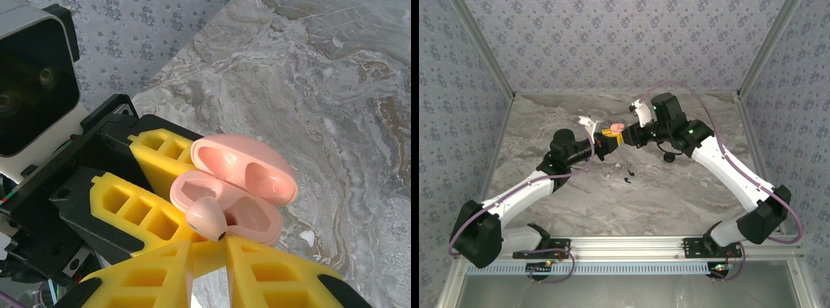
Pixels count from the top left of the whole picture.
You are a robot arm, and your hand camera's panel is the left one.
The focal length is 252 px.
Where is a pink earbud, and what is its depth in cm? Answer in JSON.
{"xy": [207, 218], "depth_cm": 8.7}
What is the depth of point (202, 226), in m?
0.088
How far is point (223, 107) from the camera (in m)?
0.512
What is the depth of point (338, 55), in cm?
45.2
